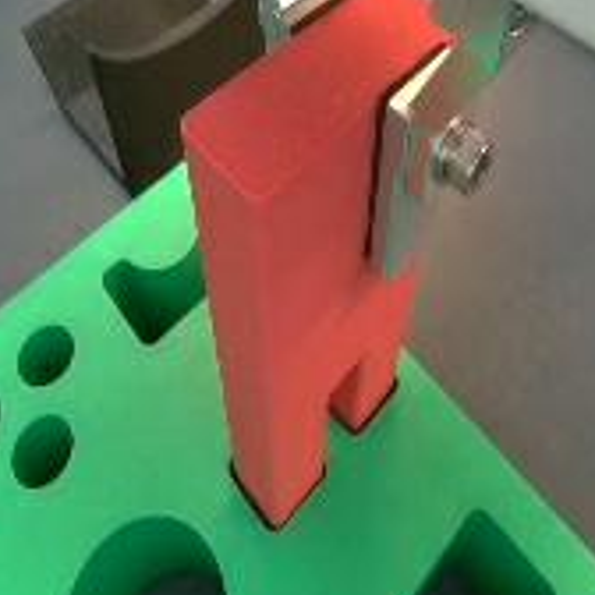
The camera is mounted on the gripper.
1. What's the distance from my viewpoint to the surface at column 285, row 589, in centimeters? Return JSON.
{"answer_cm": 17.7}
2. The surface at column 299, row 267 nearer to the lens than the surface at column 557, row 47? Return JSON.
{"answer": true}
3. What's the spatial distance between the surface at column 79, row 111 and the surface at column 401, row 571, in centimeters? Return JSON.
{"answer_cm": 28.0}
